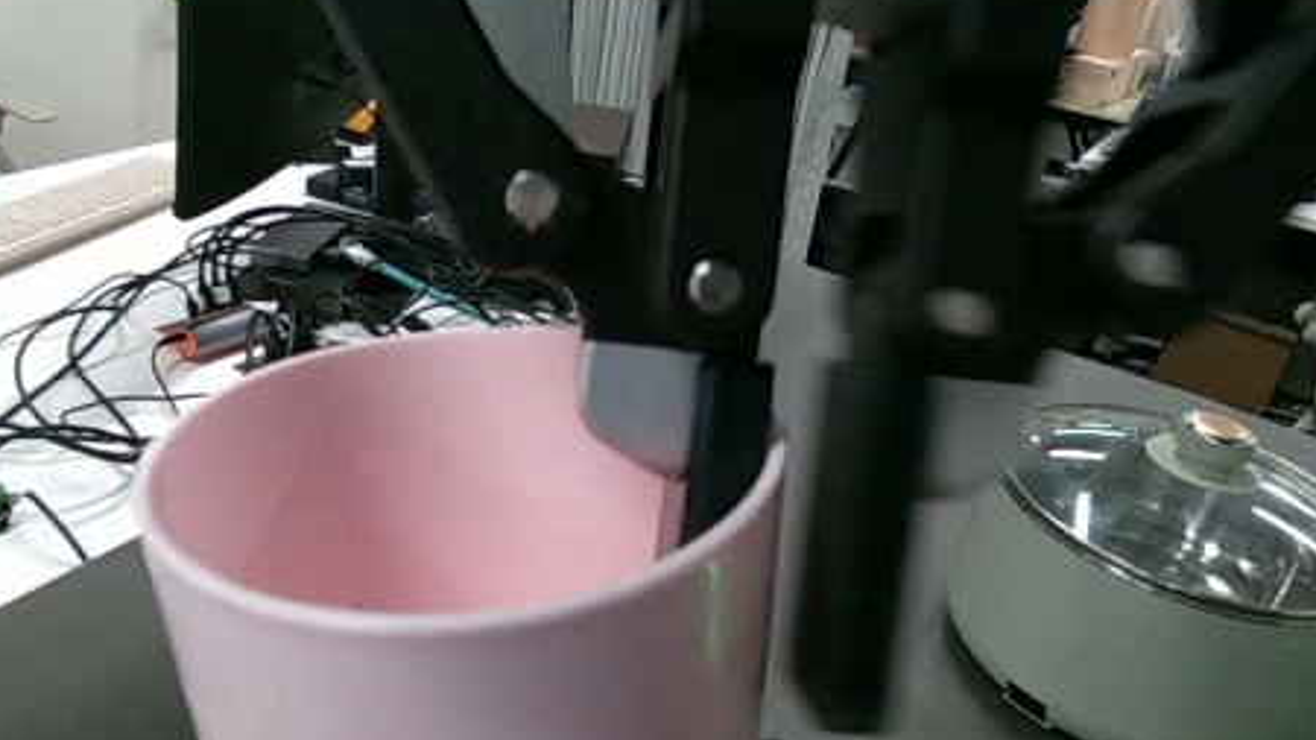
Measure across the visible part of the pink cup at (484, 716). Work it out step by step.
True span ≈ 5.5 cm
Edges: (194, 716), (755, 716)
Apparent span = 755 - 194 = 561 px
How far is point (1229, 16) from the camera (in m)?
0.124
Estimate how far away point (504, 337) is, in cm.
14.8
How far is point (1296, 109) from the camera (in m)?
0.116
